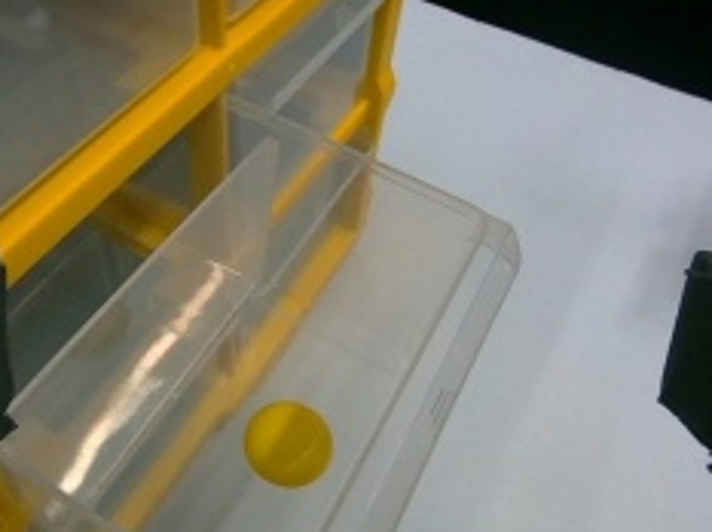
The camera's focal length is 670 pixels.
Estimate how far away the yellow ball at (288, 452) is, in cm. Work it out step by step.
Actual size ≈ 2.7 cm
Endpoints: (288, 402), (288, 484)
Size in pixels = 484 − 402 = 82 px
Distance from the camera = focal length × actual size ÷ size in pixels = 670 × 2.7 ÷ 82 = 22.1 cm
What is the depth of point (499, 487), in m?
0.330
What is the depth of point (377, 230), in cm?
20.4
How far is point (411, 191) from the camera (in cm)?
18.8
